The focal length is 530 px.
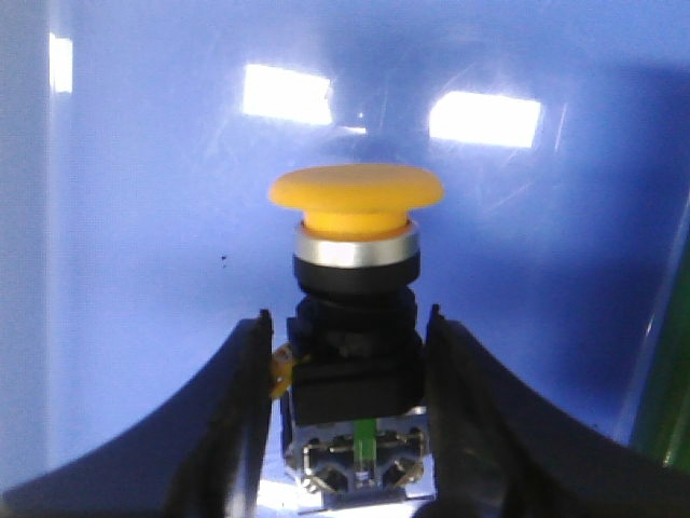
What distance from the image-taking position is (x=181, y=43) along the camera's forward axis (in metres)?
0.168

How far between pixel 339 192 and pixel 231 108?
79 millimetres

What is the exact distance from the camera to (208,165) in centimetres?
17.7

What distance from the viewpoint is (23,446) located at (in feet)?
0.604

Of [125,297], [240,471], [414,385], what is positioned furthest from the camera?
[125,297]

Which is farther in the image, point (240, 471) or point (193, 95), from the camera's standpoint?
point (193, 95)

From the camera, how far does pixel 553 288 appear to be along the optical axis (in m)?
0.180

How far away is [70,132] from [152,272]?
0.172 ft

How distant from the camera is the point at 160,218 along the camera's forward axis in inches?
7.11

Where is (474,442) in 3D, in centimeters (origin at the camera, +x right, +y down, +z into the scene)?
(2.2, 3.6, 9.1)

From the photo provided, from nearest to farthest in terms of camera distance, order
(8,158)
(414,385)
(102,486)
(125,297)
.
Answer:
(102,486), (414,385), (8,158), (125,297)

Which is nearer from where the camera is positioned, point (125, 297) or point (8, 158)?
point (8, 158)

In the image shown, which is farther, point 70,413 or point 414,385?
point 70,413

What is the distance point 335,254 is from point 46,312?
0.390ft

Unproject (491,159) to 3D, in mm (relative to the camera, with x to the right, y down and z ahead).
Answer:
(47, -25, 173)

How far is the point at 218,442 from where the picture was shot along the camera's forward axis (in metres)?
0.076

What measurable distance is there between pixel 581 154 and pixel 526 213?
2.4 centimetres

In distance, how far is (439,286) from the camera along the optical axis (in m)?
0.185

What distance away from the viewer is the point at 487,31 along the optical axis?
0.163 m

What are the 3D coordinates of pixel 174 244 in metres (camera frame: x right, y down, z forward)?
(-0.059, 0.003, 0.183)

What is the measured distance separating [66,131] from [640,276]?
0.628 feet

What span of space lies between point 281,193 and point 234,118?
0.226 ft

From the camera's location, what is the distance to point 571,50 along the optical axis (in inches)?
6.36
